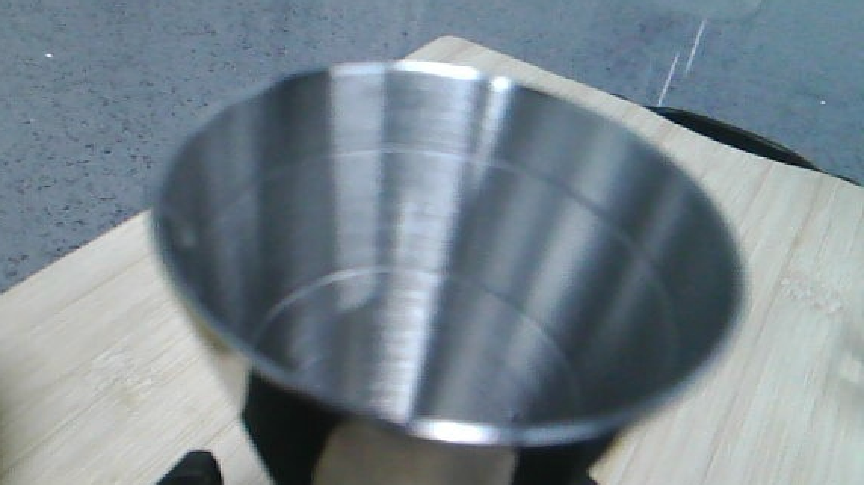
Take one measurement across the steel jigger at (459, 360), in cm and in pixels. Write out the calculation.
Physical span ≈ 3.8 cm
Edge pixels: (244, 402), (739, 307)
Span in pixels = sqrt((739 - 244)^2 + (402 - 307)^2) = 504 px
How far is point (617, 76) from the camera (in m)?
0.395
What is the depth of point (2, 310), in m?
0.202
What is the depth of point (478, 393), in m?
0.097
